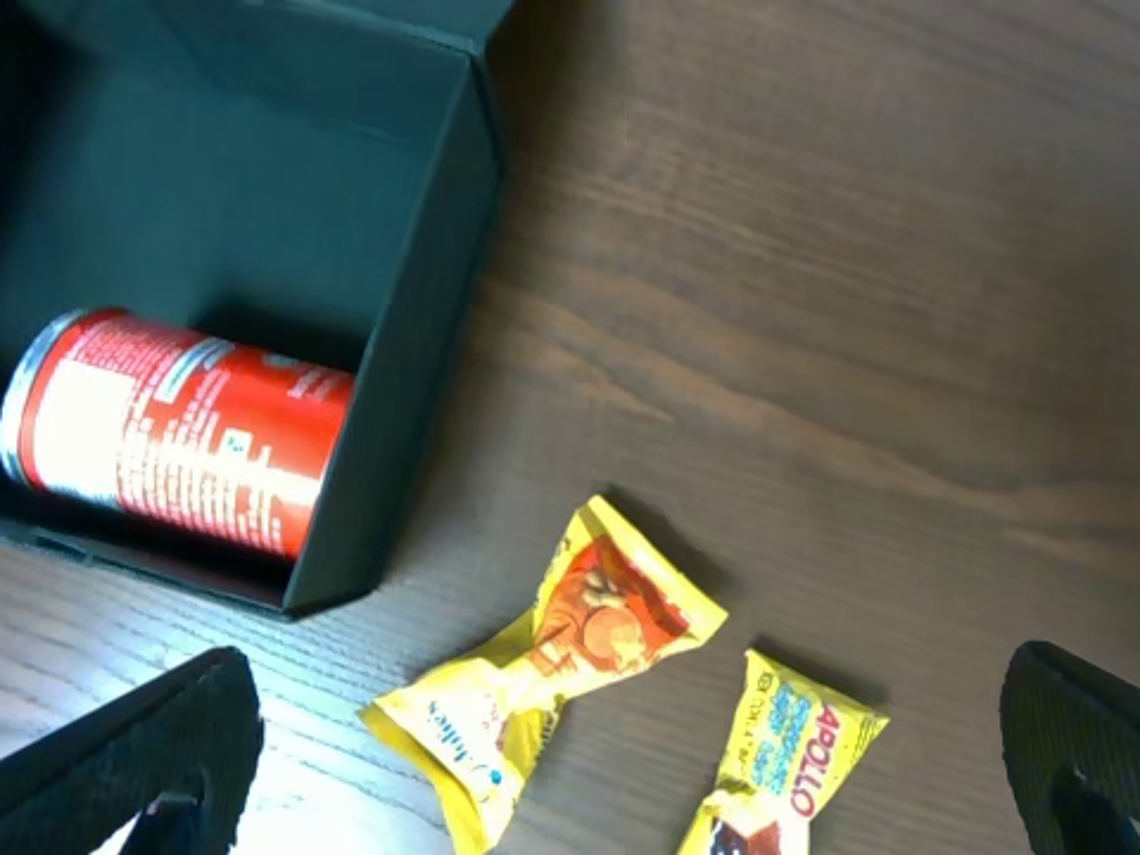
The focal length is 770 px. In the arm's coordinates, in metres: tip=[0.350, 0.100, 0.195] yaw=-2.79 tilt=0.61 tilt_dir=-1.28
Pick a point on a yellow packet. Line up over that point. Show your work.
Yellow packet: at (616, 616)
Where the gripper would land: (597, 617)
Error right in the picture: about 0.007 m
Error up in the picture: about 0.001 m
Picture right, in the arm's axes = (cos(yaw), sin(yaw)) = (cos(-2.79), sin(-2.79)) = (-0.939, -0.344)
Picture up, in the arm's axes = (-sin(yaw), cos(yaw)) = (0.344, -0.939)
Move = error right * picture right + error up * picture up = 0.007 * (-0.939, -0.344) + 0.001 * (0.344, -0.939) = (-0.006, -0.003) m
Target = tip + move = (0.350, 0.100) + (-0.006, -0.003) = (0.344, 0.097) m
Distance to move = sqrt((-0.006)^2 + (-0.003)^2) = 0.007 m
Lined up before moving (within 0.02 m)? 0.007 < 0.02, so yes
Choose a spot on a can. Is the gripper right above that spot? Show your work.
Can: at (174, 426)
Where the gripper would land: (597, 617)
Error right in the picture: about -0.128 m
Error up in the picture: about 0.057 m
Picture right, in the arm's axes = (cos(yaw), sin(yaw)) = (cos(-2.79), sin(-2.79)) = (-0.939, -0.344)
Picture up, in the arm's axes = (-sin(yaw), cos(yaw)) = (0.344, -0.939)
Move = error right * picture right + error up * picture up = -0.128 * (-0.939, -0.344) + 0.057 * (0.344, -0.939) = (0.140, -0.009) m
Target = tip + move = (0.350, 0.100) + (0.140, -0.009) = (0.490, 0.091) m
Distance to move = sqrt(0.140^2 + (-0.009)^2) = 0.140 m
Lined up (within 0.02 m)? 0.140 >= 0.02, so no
